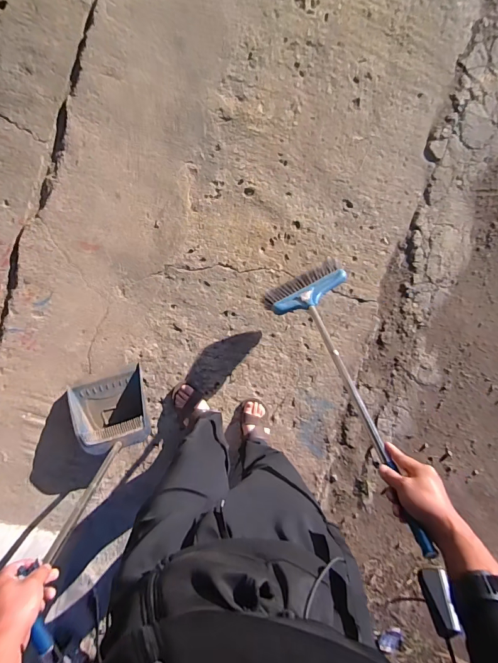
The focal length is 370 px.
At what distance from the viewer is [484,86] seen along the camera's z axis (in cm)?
149.5

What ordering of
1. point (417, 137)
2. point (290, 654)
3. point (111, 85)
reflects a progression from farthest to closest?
1. point (417, 137)
2. point (111, 85)
3. point (290, 654)

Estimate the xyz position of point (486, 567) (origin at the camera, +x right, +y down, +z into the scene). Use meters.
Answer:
(0.308, 0.306, 0.474)

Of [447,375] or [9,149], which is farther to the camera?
[447,375]

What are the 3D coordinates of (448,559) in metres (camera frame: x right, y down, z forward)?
(0.275, 0.314, 0.505)

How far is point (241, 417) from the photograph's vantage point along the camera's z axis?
1420mm

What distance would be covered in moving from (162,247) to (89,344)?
1.423ft

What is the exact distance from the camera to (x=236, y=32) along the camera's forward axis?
1.307 metres

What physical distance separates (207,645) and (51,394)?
1191mm

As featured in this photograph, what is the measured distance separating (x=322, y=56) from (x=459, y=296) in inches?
42.84

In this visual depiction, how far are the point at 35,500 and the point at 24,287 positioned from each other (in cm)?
77.5

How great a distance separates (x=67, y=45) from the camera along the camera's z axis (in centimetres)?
124.7

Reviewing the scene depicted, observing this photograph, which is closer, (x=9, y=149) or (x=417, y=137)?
(x=9, y=149)

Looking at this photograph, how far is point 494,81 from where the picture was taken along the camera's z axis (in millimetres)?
1499

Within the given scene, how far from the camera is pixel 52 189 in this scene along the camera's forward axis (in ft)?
4.161

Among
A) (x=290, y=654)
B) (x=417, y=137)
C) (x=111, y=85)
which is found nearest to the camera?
(x=290, y=654)

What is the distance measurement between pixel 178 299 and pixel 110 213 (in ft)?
1.222

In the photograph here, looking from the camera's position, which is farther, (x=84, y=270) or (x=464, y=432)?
(x=464, y=432)

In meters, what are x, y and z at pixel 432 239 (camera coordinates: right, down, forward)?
(0.759, -0.380, 1.513)

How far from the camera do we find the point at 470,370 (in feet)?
5.136

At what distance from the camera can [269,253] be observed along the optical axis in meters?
1.402

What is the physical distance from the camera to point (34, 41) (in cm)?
124.4

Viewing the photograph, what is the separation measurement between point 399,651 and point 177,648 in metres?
1.823
